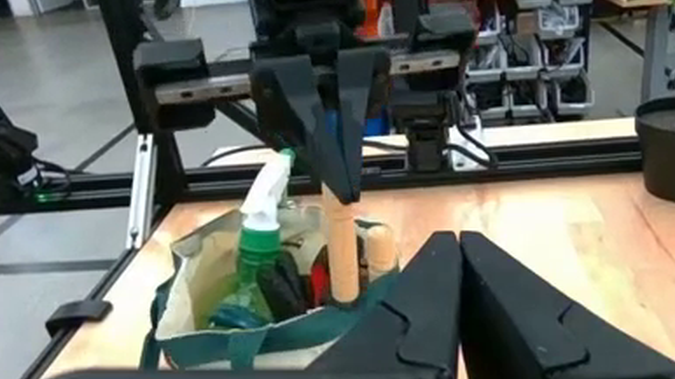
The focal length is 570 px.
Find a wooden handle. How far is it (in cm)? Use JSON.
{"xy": [382, 238], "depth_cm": 37.0}
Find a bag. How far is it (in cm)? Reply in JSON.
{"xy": [284, 344], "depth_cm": 33.1}
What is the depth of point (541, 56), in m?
2.417
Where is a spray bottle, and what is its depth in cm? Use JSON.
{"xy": [242, 311], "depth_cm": 37.3}
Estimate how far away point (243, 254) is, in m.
0.395
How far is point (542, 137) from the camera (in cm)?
86.5
